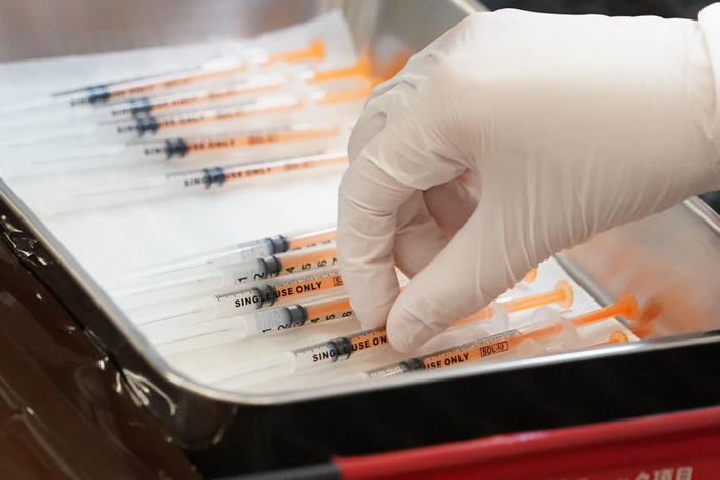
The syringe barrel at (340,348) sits 49 centimetres from the camera.
